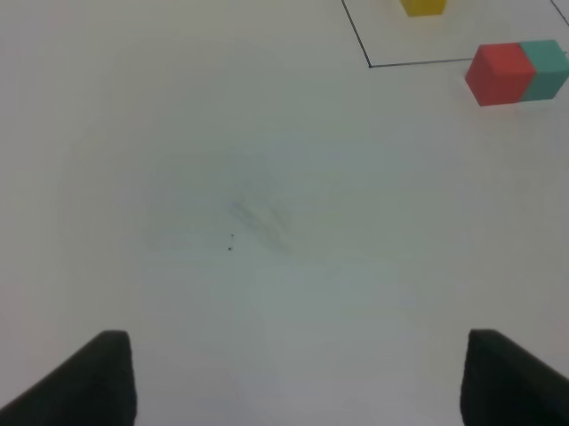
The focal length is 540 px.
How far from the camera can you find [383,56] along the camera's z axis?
53.4 cm

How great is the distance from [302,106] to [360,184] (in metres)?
0.10

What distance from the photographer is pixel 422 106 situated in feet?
1.64

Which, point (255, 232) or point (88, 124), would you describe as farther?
point (88, 124)

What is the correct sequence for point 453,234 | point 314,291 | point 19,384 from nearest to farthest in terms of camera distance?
point 19,384 < point 314,291 < point 453,234

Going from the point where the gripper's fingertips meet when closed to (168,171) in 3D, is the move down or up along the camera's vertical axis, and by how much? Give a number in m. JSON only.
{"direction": "up", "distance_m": 0.066}

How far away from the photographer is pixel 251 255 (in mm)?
393

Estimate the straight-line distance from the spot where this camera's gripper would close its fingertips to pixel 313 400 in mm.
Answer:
231

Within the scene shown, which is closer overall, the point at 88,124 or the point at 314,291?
the point at 314,291

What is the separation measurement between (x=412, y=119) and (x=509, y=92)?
9.5cm

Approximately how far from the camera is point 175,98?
0.48m

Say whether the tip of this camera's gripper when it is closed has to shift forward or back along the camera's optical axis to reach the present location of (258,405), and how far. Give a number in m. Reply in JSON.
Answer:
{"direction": "forward", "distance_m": 0.210}

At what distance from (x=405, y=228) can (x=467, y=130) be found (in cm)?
13.0

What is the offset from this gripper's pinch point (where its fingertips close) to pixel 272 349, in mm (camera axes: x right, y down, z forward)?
(-15, 57, 231)

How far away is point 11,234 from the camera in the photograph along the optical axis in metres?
0.39

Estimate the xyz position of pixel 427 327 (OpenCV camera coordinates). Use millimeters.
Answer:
(95, 77, 373)

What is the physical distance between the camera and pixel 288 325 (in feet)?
1.20

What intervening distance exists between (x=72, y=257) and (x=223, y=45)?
0.26m

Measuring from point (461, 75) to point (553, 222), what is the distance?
174 mm

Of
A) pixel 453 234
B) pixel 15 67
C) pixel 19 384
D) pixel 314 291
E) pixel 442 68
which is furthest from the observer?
pixel 442 68

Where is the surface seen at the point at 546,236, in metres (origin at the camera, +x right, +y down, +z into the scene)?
(0.201, 0.016, 0.427)

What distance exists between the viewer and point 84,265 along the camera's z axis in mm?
376

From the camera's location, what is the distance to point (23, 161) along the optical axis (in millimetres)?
422

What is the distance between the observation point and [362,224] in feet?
1.37

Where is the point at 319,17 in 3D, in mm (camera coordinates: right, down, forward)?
(31, -206, 559)

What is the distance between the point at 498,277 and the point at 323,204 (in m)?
0.14

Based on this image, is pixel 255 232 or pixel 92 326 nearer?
pixel 92 326
